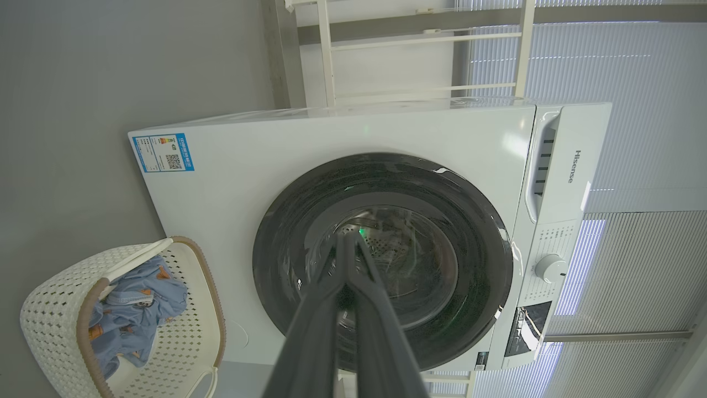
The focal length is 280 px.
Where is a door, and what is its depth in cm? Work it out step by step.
Position in the image: (470, 232)
Endpoints: (261, 222), (504, 285)
Apparent span = sqrt((504 - 261)^2 + (285 - 222)^2) = 251 px
Physical span: about 42.4 cm
Distance = focal length * physical span / apparent span = 280 * 42.4 / 251 = 47.3 cm
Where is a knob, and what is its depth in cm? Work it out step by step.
Position in the image: (551, 270)
Endpoints: (543, 280), (560, 256)
Apparent span = sqrt((560 - 543)^2 + (280 - 256)^2) = 29 px
Physical span: about 5.1 cm
Distance = focal length * physical span / apparent span = 280 * 5.1 / 29 = 49.2 cm
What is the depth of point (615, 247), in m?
1.28
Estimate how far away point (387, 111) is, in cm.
41.3
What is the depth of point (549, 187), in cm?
43.0
